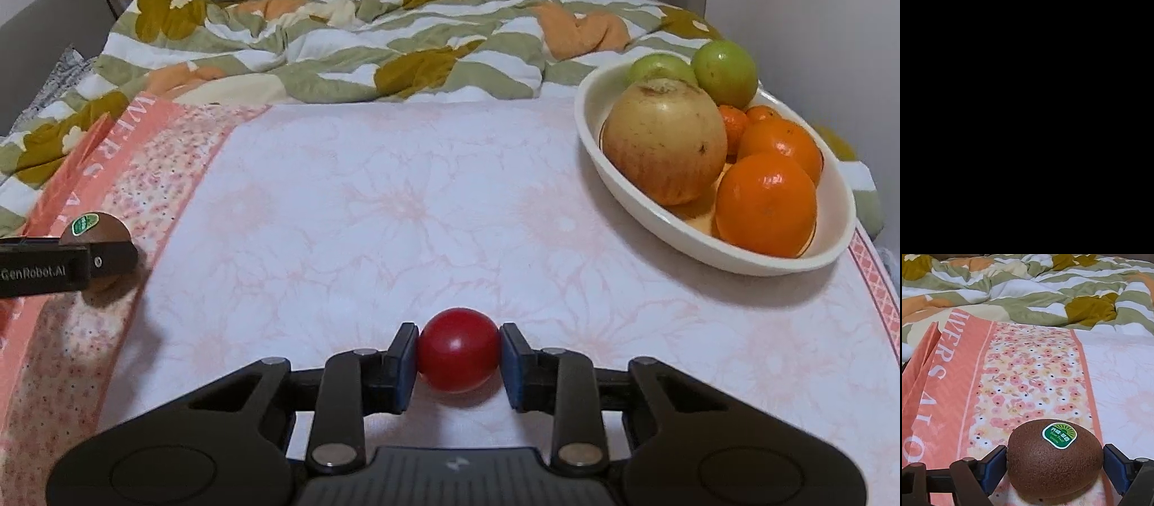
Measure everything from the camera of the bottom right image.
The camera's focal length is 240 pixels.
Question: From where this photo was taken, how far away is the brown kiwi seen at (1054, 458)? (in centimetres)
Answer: Maybe 13.0 cm.

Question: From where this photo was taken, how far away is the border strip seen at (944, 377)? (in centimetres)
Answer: Maybe 23.2 cm.

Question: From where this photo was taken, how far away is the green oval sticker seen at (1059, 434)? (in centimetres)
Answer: Maybe 13.8 cm.

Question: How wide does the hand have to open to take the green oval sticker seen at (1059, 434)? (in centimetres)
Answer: That'd be about 1.8 cm.

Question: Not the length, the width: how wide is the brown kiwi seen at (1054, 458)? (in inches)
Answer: The brown kiwi seen at (1054, 458): about 2.3 in.

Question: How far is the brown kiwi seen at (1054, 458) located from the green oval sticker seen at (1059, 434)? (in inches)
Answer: roughly 0.6 in

